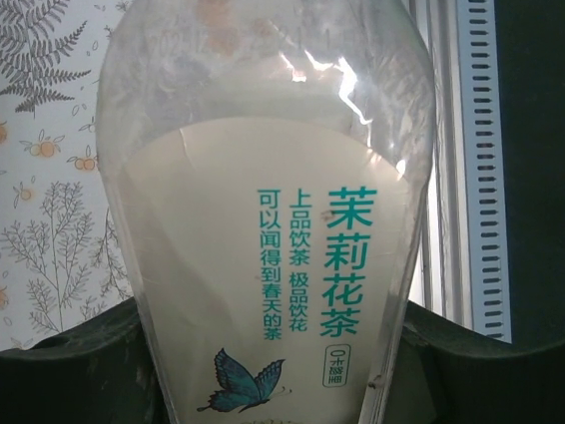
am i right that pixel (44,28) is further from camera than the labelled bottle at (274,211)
Yes.
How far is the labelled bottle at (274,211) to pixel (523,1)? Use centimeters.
It comes to 46.9 cm.
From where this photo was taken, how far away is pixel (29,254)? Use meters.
Roughly 0.323 m from the viewpoint.
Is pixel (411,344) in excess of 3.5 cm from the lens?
Yes.
